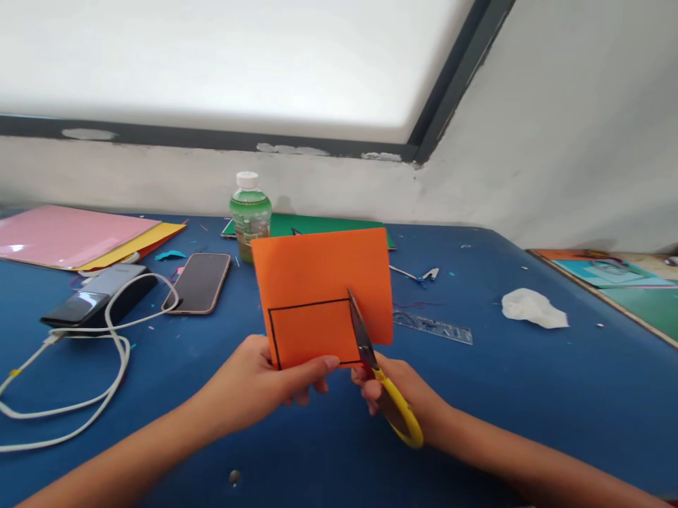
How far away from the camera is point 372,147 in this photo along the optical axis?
0.524m

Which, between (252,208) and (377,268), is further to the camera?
(252,208)

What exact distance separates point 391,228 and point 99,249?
0.680 metres

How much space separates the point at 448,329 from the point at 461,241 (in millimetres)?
365

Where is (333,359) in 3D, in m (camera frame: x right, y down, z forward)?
(-0.005, 0.112, 0.179)

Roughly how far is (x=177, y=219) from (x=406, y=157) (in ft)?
1.961

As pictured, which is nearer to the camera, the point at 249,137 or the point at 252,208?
the point at 252,208

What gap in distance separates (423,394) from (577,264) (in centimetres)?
108.8

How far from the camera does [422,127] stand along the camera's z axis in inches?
20.58

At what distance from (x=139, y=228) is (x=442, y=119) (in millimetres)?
728

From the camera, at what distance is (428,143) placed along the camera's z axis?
0.536 metres

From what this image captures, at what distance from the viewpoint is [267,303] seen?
0.168 metres

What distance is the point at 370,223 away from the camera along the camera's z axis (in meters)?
0.632

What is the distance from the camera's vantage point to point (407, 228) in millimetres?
684

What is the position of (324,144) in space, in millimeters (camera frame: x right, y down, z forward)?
(-33, -317, 490)

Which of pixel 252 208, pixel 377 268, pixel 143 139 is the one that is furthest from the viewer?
pixel 143 139

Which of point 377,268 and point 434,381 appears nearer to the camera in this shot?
point 377,268

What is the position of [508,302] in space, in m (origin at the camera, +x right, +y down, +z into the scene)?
(0.307, 0.120, 0.463)

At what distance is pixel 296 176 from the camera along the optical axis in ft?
1.764

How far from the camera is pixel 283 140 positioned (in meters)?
0.467

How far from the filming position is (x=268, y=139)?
460 mm

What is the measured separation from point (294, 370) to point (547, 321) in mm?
484

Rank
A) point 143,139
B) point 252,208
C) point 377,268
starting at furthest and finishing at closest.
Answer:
point 143,139
point 252,208
point 377,268
